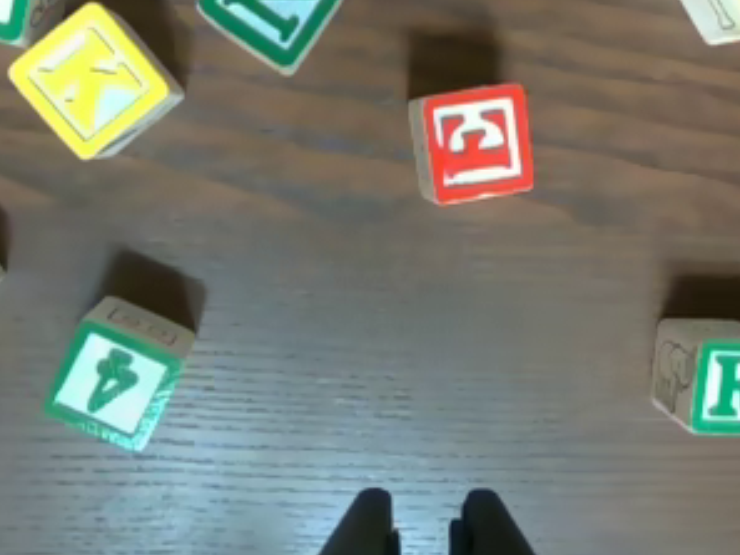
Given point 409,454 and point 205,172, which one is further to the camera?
point 409,454

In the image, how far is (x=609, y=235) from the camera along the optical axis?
263mm

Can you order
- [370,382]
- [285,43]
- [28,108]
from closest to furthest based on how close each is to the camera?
[285,43] → [28,108] → [370,382]

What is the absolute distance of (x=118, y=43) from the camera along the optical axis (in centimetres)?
21.2

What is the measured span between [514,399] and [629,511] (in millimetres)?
60

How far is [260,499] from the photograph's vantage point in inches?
10.60

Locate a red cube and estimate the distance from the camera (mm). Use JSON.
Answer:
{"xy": [472, 143], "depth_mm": 224}

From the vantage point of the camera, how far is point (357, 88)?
0.815 ft

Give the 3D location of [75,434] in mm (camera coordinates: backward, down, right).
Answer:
(-260, 49, -91)

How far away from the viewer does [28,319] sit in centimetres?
25.3

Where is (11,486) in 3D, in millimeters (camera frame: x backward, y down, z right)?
(-262, 65, -112)

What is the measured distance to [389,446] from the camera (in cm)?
27.0

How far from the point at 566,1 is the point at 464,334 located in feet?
0.365

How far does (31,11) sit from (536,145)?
15.0 cm

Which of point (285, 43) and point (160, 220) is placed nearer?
point (285, 43)

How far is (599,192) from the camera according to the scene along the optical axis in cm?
26.0

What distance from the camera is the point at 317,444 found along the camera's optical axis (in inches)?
10.53

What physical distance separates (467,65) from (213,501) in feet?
0.530
